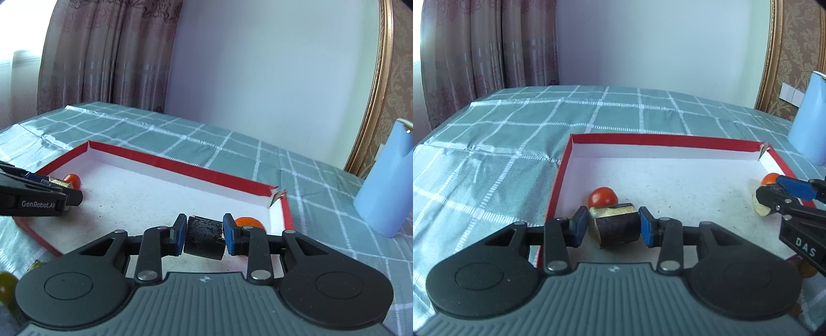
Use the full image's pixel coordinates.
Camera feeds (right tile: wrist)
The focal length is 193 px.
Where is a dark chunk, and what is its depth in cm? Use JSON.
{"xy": [617, 230], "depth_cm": 12.8}
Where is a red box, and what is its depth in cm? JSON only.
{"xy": [557, 186], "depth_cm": 17.8}
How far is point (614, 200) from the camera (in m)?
0.18
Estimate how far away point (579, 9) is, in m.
0.88
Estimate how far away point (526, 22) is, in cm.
78.8
